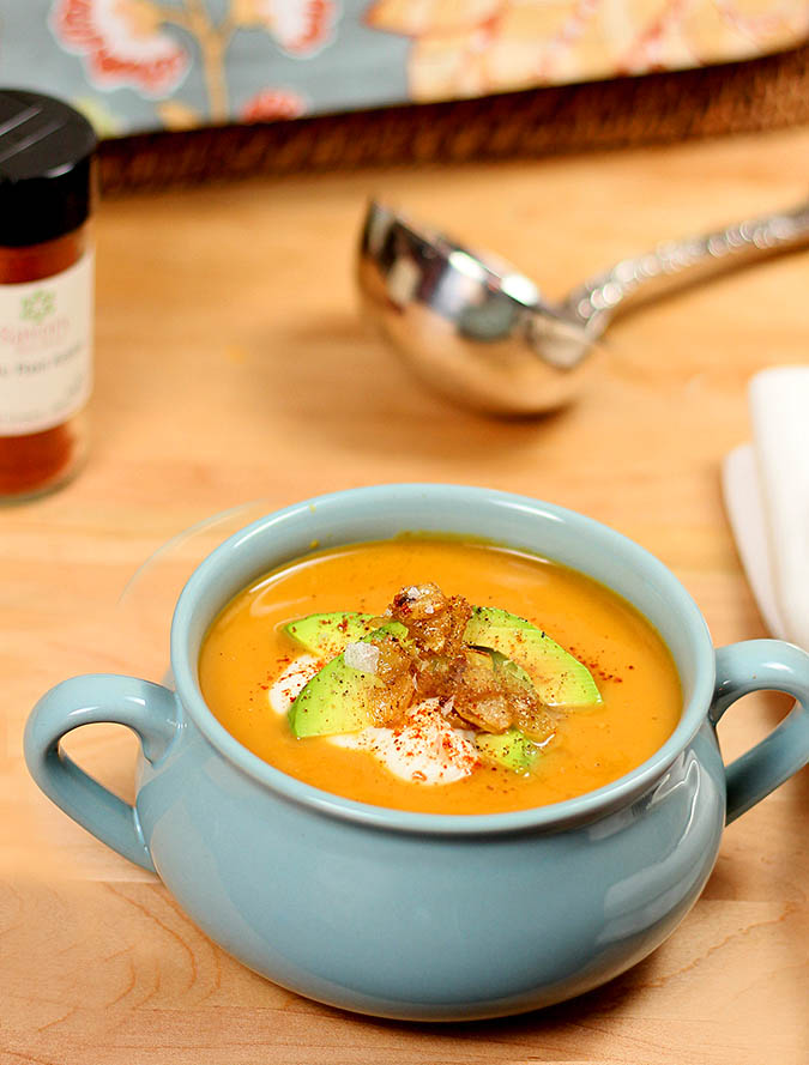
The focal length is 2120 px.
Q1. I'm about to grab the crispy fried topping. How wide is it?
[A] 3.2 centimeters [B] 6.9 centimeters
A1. A

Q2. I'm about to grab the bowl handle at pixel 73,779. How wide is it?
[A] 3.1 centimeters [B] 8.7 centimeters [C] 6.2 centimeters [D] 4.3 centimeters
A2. A

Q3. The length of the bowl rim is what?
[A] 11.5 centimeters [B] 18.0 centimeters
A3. A

